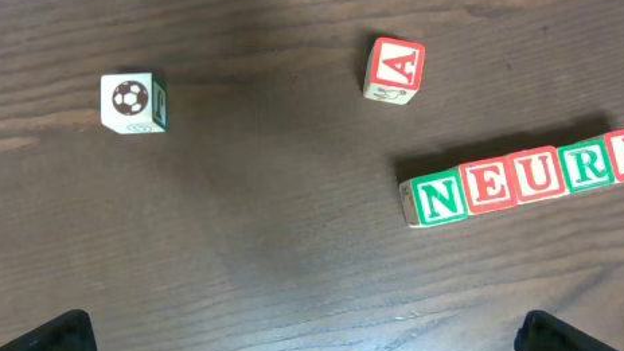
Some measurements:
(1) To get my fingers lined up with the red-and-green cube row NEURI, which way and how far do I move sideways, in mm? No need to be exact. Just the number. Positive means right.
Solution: +137
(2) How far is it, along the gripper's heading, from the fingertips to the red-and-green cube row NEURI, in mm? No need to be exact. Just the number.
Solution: 163
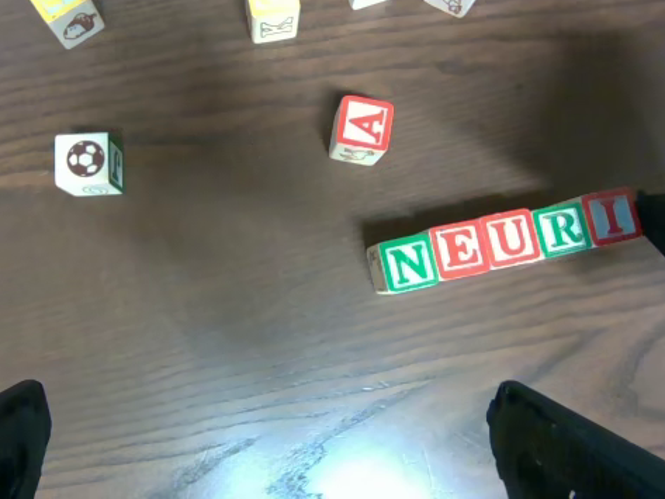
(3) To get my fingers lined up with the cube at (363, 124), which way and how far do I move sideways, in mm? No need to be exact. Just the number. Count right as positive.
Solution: +57
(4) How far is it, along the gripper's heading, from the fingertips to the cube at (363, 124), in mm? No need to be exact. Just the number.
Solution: 196
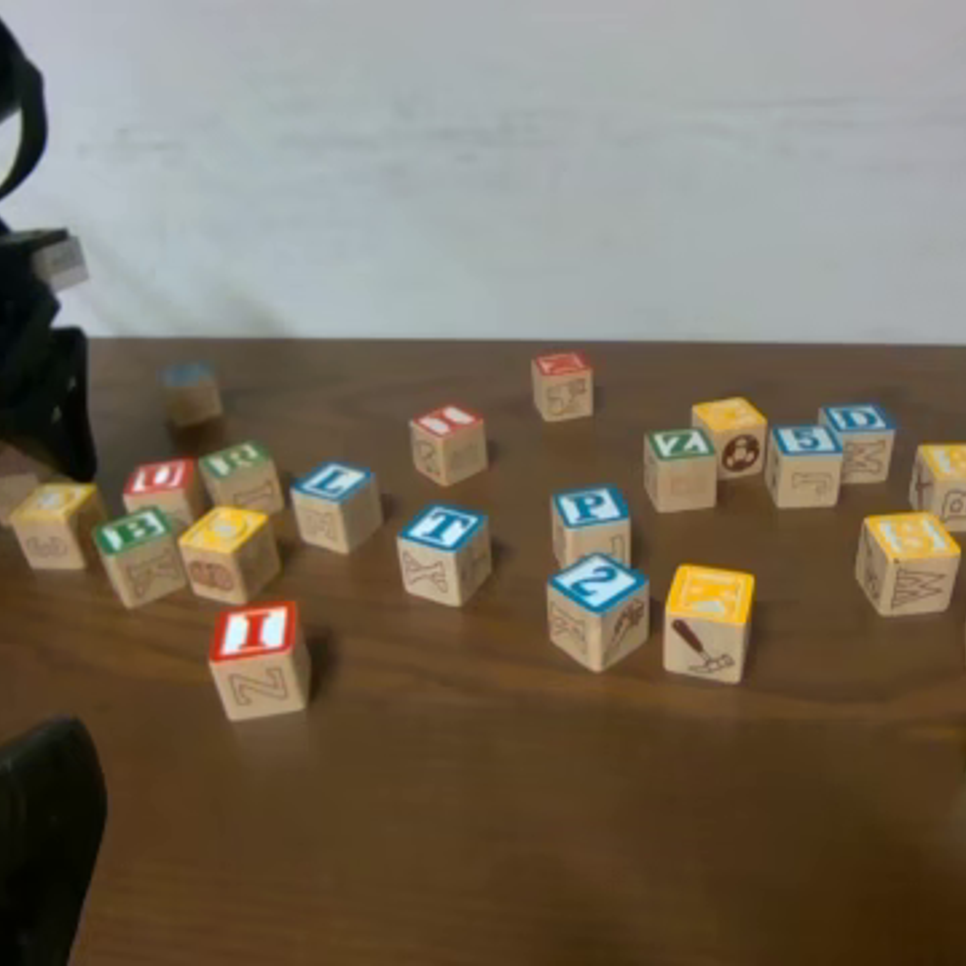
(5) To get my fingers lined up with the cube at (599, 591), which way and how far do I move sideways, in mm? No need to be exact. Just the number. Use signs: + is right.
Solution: +24
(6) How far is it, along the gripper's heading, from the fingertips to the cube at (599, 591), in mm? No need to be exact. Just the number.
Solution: 216
